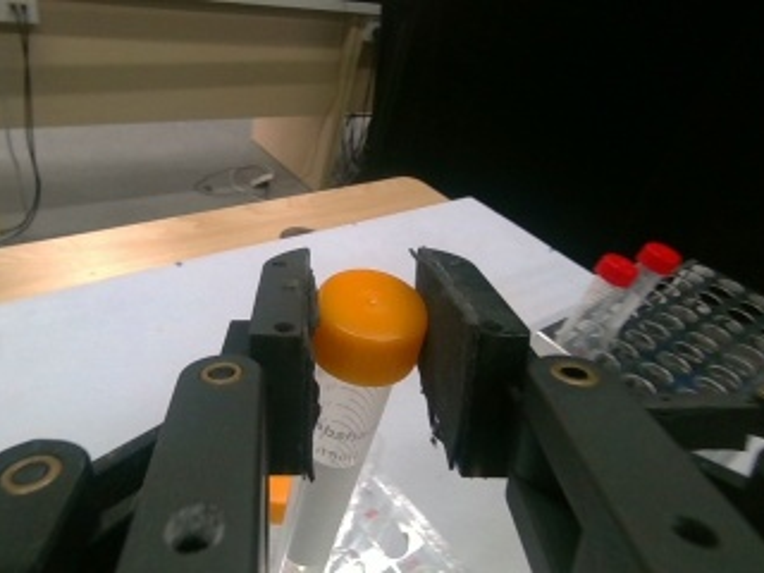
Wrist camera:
Moving the red cap near (614,268) over to the orange cap near (371,328) requires a horizontal shift in the frame to the left.
the depth move for the orange cap near (371,328) to reach the red cap near (614,268), relative to the camera, is farther
